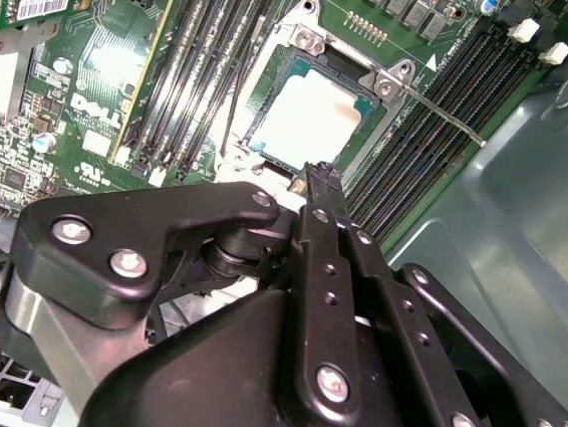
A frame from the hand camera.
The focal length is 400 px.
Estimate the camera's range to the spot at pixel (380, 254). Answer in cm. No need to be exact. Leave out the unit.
12

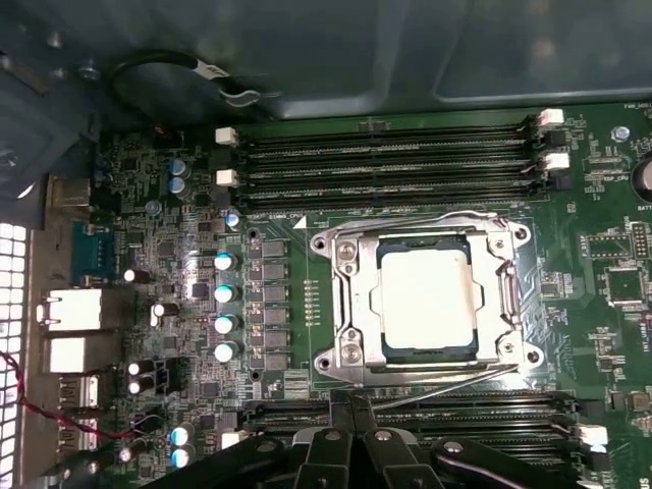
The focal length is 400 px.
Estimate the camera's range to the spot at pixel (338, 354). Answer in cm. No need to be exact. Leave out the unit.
18

